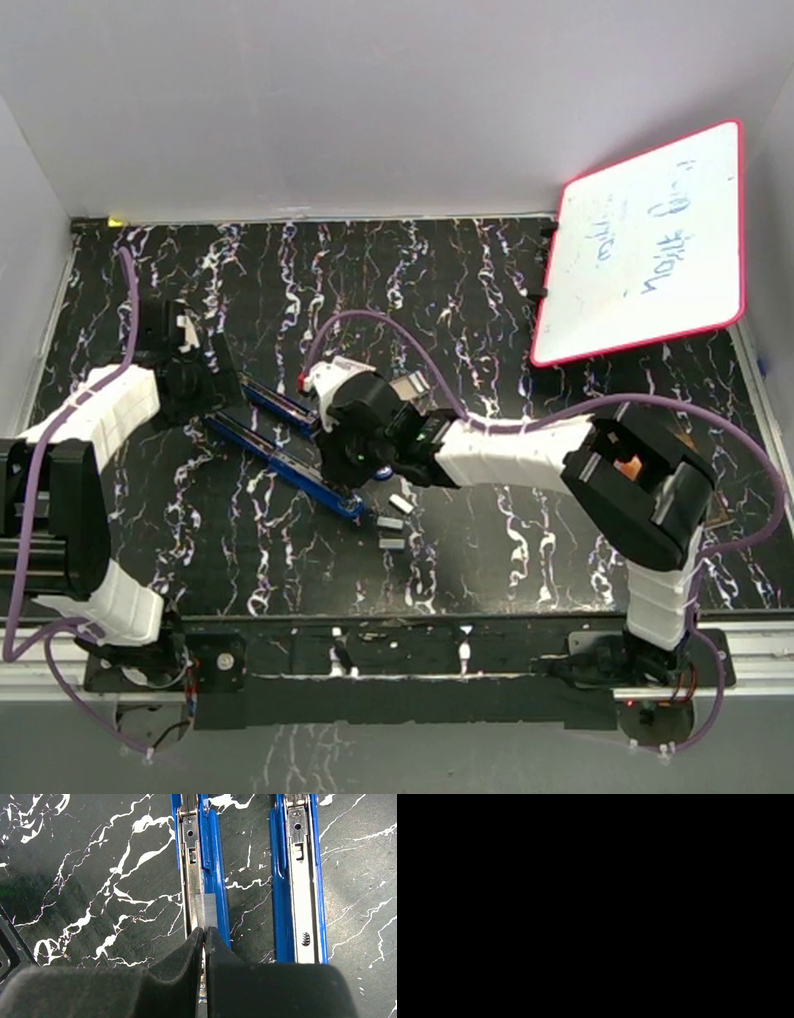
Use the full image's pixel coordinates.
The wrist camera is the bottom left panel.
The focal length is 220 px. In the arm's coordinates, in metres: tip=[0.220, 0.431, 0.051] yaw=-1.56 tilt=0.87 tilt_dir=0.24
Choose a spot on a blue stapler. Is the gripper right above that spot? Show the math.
Blue stapler: at (211, 857)
Where the gripper would land: (216, 925)
Error right in the image ~ 0.002 m
Error up in the image ~ 0.051 m
Image right, in the arm's axes = (cos(yaw), sin(yaw)) = (cos(-1.56), sin(-1.56)) = (0.011, -1.000)
Image up, in the arm's axes = (-sin(yaw), cos(yaw)) = (1.000, 0.011)
Move = error right * image right + error up * image up = 0.002 * (0.011, -1.000) + 0.051 * (1.000, 0.011) = (0.051, -0.001) m
Goal = tip + move = (0.220, 0.431) + (0.051, -0.001) = (0.271, 0.430) m
Distance to move = sqrt(0.051**2 + (-0.001)**2) = 0.051 m
Lined up (within 0.02 m)? 0.051 >= 0.02, so no
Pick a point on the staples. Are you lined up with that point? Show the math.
Staples: at (205, 911)
Where the gripper would land: (216, 925)
Error right in the image ~ 0.000 m
Error up in the image ~ 0.013 m
Image right, in the arm's axes = (cos(yaw), sin(yaw)) = (cos(-1.56), sin(-1.56)) = (0.011, -1.000)
Image up, in the arm's axes = (-sin(yaw), cos(yaw)) = (1.000, 0.011)
Move = error right * image right + error up * image up = 0.000 * (0.011, -1.000) + 0.013 * (1.000, 0.011) = (0.013, 0.000) m
Goal = tip + move = (0.220, 0.431) + (0.013, 0.000) = (0.233, 0.431) m
Distance to move = sqrt(0.013**2 + 0.000**2) = 0.013 m
Lined up (within 0.02 m)? 0.013 < 0.02, so yes
